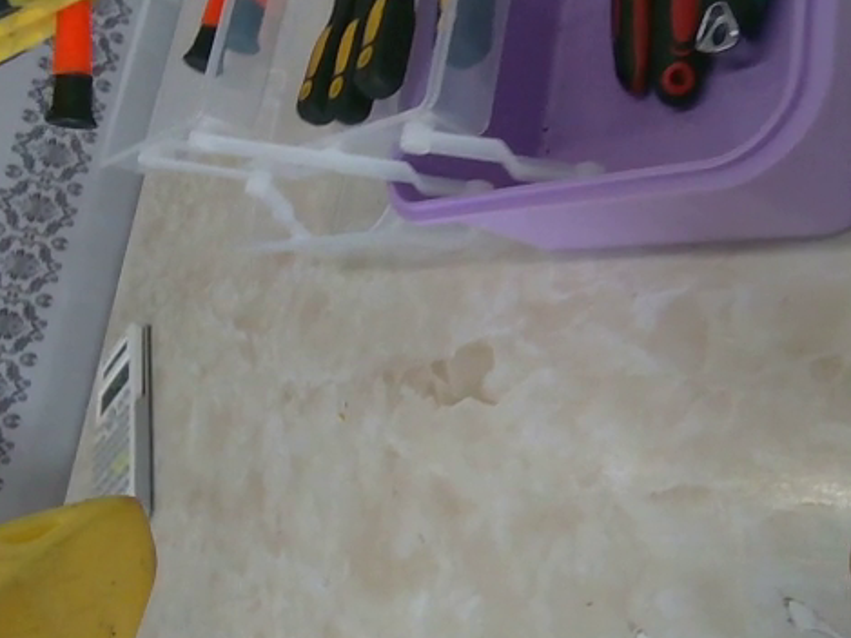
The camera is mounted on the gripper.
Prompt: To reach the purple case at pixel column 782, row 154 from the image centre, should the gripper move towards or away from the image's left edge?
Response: Away from

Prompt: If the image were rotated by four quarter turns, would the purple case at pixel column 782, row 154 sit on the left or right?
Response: Right

